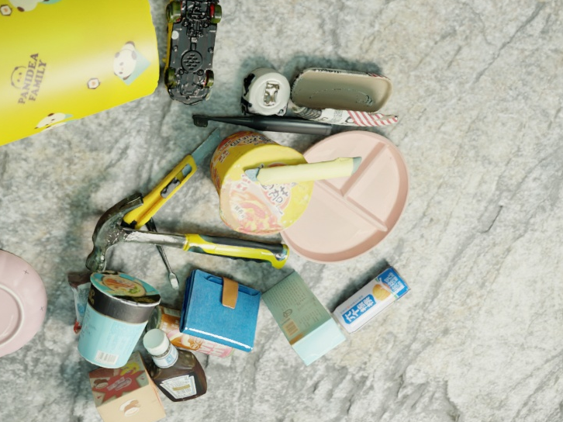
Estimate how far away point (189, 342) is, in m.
1.13
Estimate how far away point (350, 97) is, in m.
1.00
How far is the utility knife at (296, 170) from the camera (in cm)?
97.2
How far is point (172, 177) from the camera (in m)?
1.03
